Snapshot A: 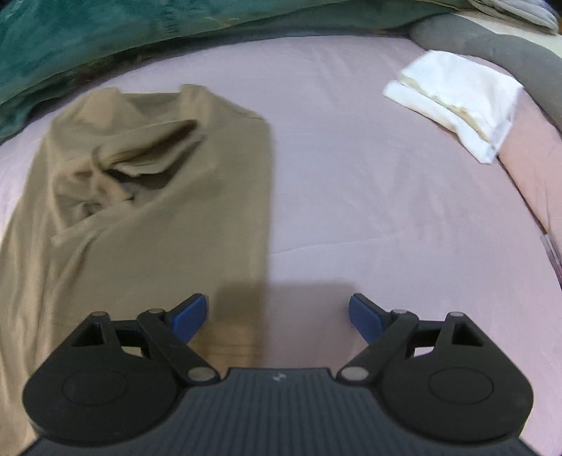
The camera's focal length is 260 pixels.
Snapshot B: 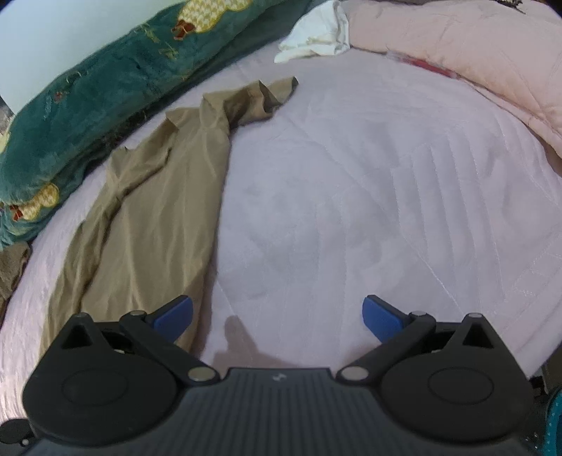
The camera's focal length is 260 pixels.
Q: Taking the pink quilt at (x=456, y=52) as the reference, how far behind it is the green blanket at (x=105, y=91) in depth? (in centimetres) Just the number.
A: 32.9
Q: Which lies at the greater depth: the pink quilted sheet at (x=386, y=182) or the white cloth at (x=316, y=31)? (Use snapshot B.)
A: white cloth
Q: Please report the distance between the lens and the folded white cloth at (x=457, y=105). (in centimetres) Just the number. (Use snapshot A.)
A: 24.7
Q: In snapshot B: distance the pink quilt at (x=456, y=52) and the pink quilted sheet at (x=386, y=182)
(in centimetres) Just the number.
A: 23.0
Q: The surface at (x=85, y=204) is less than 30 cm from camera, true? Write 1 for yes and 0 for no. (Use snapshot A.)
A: 1
